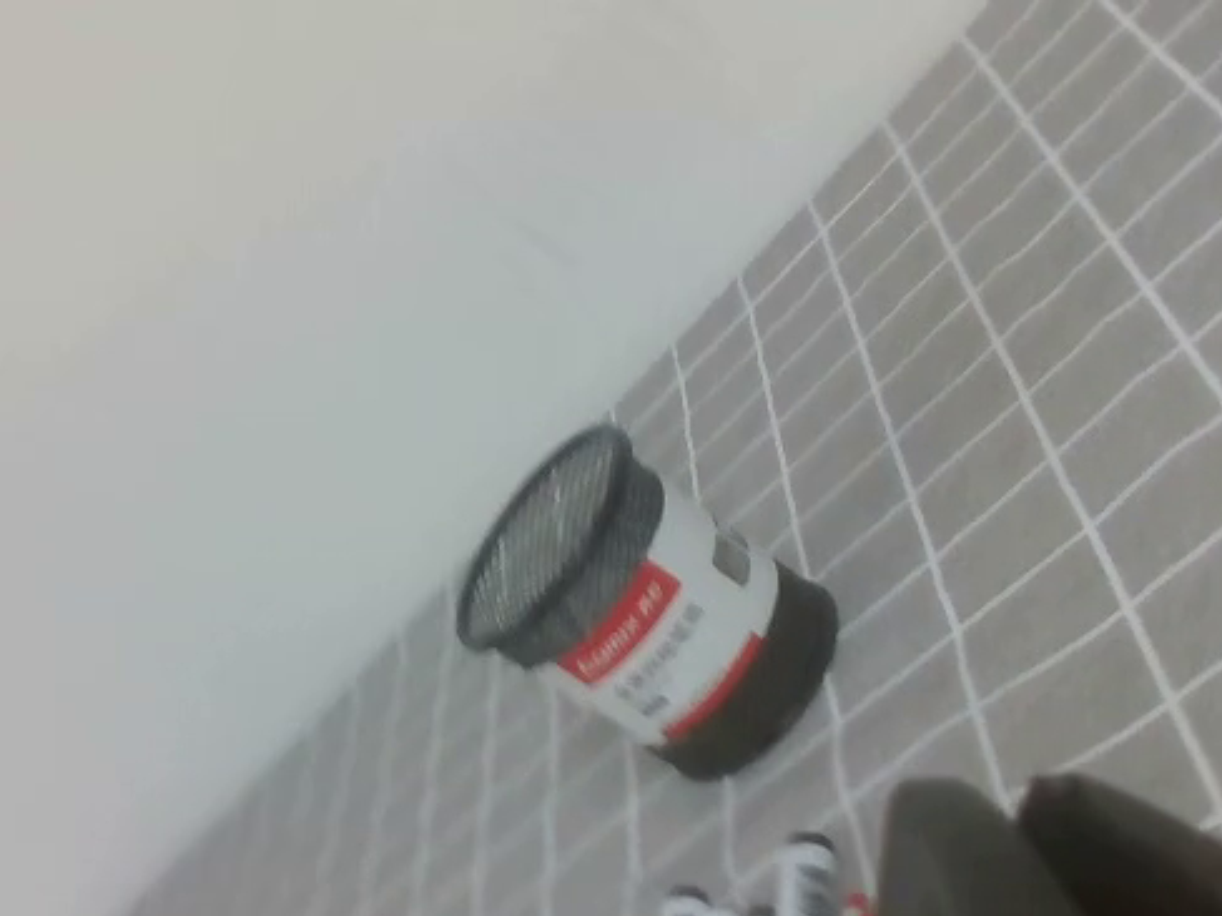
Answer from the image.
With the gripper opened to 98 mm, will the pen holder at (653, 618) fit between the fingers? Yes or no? Yes.
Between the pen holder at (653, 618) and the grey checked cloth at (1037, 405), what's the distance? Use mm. 137
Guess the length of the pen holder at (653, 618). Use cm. 12.6
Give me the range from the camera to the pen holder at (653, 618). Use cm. 48.2
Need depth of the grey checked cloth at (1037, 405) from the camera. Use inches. 18.9
